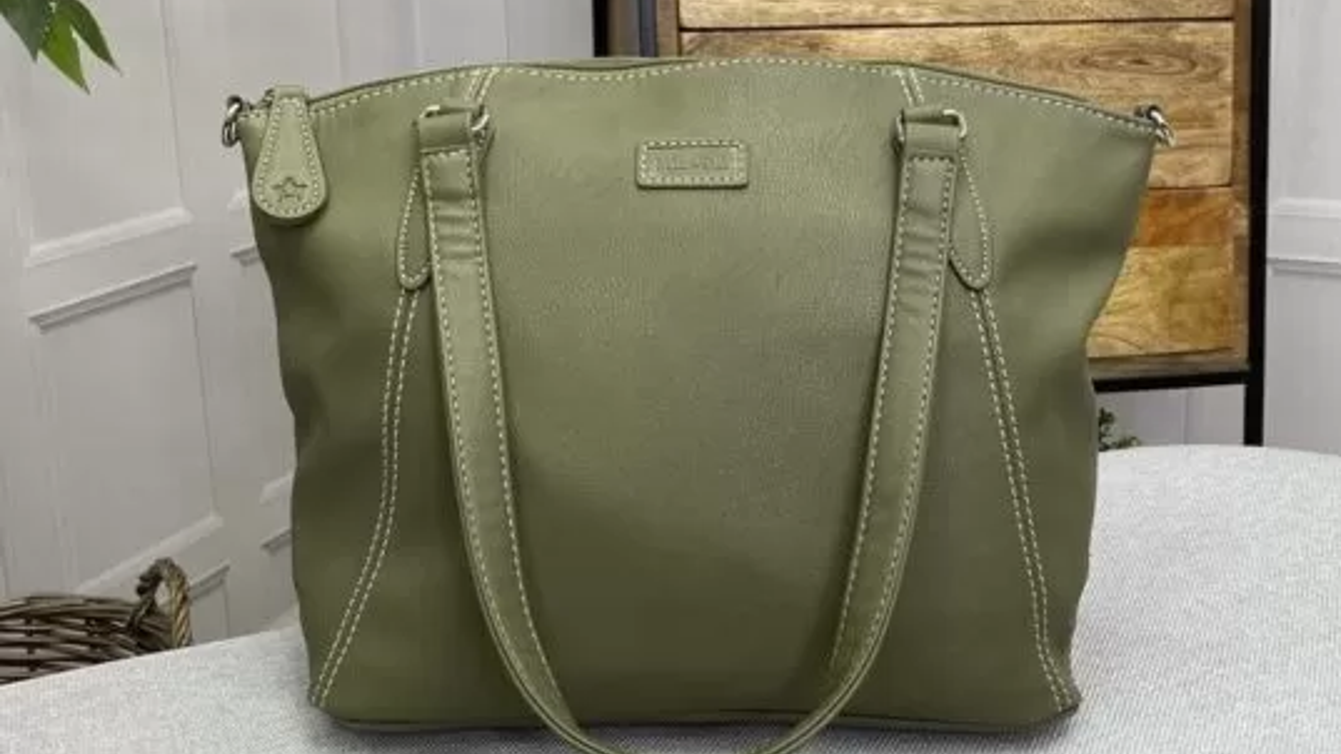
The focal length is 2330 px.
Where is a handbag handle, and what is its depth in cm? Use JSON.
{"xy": [493, 445], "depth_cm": 102.6}
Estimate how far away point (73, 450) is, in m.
1.770
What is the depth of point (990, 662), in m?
1.059
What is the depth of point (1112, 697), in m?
1.117
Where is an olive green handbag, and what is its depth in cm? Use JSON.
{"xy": [690, 395], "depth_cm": 103.3}
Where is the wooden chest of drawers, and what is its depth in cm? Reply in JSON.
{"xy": [995, 6], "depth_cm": 168.0}
